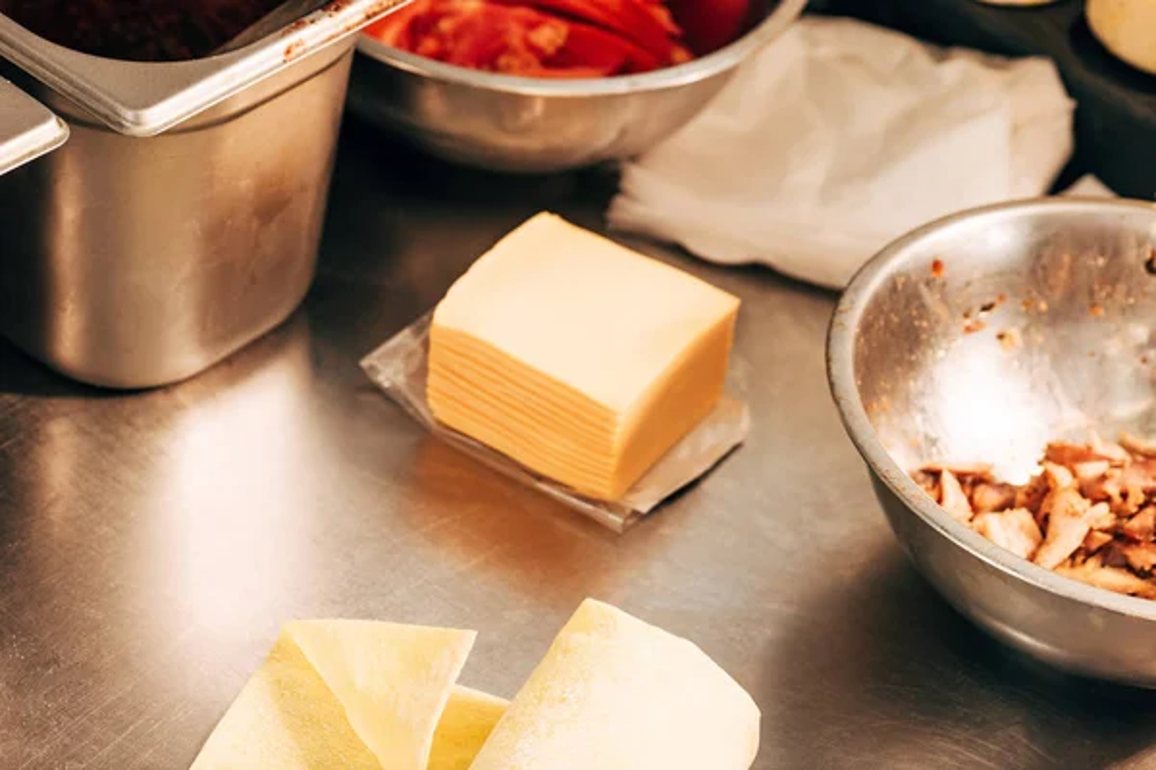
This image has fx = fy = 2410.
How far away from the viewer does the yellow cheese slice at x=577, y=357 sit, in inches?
36.3 in

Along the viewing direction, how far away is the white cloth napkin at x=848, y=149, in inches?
43.9 in

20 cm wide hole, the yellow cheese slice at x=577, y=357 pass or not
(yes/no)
Yes

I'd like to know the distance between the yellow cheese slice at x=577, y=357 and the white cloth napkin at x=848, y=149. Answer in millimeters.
251 mm

